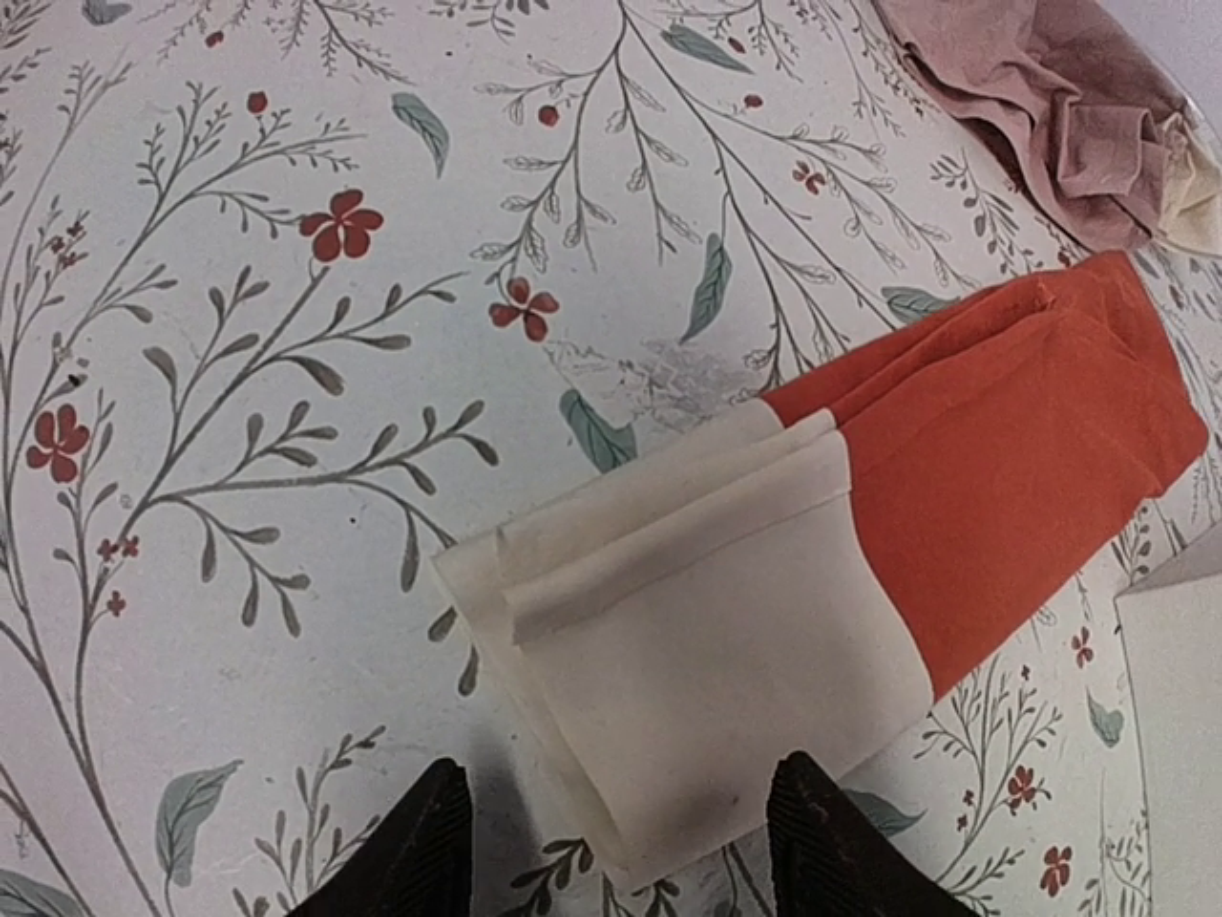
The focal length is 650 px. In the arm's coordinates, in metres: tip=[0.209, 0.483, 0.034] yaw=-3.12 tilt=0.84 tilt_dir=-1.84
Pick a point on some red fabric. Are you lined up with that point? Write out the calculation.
Red fabric: pixel (1012, 425)
Going straight down, the gripper lands at: (614, 783)
Offset right in the image ≈ 0.111 m
Offset up in the image ≈ 0.074 m
Image right, in the arm's axes = (cos(yaw), sin(yaw)) = (cos(-3.12), sin(-3.12)) = (-1.000, -0.022)
Image up, in the arm's axes = (-sin(yaw), cos(yaw)) = (0.022, -1.000)
Move = offset right × image right + offset up × image up = 0.111 × (-1.000, -0.022) + 0.074 × (0.022, -1.000) = (-0.109, -0.076) m
Goal = tip + move = (0.209, 0.483) + (-0.109, -0.076) = (0.100, 0.407) m
Distance to move = √((-0.109)² + (-0.076)²) = 0.133 m
Lined up (within 0.02 m)? 0.133 ≥ 0.02, so no
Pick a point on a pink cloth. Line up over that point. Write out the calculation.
Pink cloth: pixel (1045, 77)
Going straight down, the gripper lands at: (614, 783)
Offset right in the image ≈ 0.191 m
Offset up in the image ≈ 0.236 m
Image right, in the arm's axes = (cos(yaw), sin(yaw)) = (cos(-3.12), sin(-3.12)) = (-1.000, -0.022)
Image up, in the arm's axes = (-sin(yaw), cos(yaw)) = (0.022, -1.000)
Move = offset right × image right + offset up × image up = 0.191 × (-1.000, -0.022) + 0.236 × (0.022, -1.000) = (-0.186, -0.240) m
Goal = tip + move = (0.209, 0.483) + (-0.186, -0.240) = (0.023, 0.243) m
Distance to move = √((-0.186)² + (-0.240)²) = 0.304 m
Already lined up (within 0.02 m)? 0.304 ≥ 0.02, so no
